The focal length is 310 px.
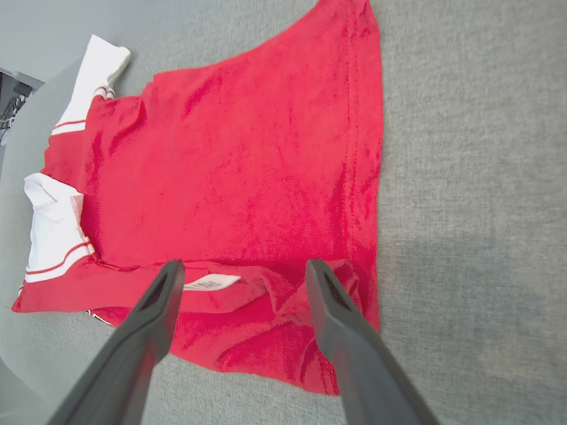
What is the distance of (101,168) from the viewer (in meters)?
0.283

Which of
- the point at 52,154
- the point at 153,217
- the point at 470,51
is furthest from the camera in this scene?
the point at 52,154

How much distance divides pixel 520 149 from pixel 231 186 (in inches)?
5.71

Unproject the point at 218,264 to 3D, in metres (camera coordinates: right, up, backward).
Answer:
(-0.041, -0.033, -0.189)

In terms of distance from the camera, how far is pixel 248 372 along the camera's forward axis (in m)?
0.173

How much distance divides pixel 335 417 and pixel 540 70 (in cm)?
18.6

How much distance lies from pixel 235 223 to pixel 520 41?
16.3 centimetres

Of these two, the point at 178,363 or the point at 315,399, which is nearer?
the point at 315,399

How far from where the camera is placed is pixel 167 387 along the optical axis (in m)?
0.219

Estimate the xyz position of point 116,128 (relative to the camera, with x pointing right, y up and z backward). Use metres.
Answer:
(-0.151, 0.077, -0.266)

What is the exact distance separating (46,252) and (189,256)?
0.647 feet

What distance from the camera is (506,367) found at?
0.428ft

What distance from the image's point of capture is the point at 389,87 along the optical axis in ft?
0.567

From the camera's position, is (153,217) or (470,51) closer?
(470,51)

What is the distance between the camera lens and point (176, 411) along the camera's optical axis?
0.700 ft

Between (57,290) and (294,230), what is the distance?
0.860 ft

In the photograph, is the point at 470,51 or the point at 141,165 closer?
the point at 470,51

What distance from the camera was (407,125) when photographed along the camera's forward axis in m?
0.164

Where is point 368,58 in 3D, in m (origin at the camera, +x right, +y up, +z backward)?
(0.044, 0.082, -0.178)

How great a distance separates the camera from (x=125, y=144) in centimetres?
26.7

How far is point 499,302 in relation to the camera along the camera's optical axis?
0.135m

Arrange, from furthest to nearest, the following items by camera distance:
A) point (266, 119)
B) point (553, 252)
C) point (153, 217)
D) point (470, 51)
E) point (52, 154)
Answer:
point (52, 154) > point (153, 217) > point (266, 119) > point (470, 51) > point (553, 252)
